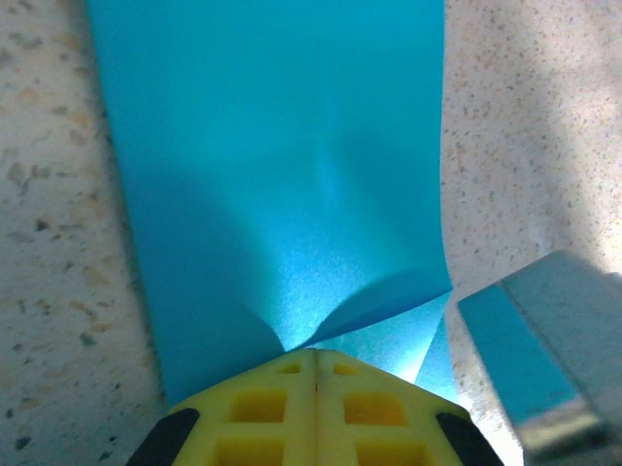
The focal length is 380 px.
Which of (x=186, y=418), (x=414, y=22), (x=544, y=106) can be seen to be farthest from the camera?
(x=544, y=106)

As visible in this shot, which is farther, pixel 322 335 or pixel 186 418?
pixel 322 335

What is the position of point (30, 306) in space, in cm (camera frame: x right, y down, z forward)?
(-5.0, 1.3, 6.7)

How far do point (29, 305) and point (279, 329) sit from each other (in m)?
0.052

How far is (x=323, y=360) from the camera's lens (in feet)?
0.271

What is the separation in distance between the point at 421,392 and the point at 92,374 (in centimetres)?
6.3

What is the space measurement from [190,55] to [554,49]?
0.690 feet

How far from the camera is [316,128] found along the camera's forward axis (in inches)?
4.05

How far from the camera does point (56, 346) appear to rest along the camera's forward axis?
2.74 inches

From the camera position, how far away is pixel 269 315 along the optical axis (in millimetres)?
93

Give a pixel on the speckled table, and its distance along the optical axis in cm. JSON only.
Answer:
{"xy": [59, 242], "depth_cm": 7.0}

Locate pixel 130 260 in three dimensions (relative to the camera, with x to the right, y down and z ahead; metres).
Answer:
(-0.037, 0.006, 0.077)

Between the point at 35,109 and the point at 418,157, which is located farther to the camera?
the point at 418,157

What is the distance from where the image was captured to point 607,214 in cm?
24.6

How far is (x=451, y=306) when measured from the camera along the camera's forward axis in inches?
5.57

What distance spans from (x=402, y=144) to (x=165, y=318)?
9.0cm

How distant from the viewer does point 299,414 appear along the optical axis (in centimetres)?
6.3

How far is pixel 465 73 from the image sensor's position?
5.98 inches

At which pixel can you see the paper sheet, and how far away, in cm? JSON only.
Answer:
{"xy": [282, 176], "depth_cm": 9.6}
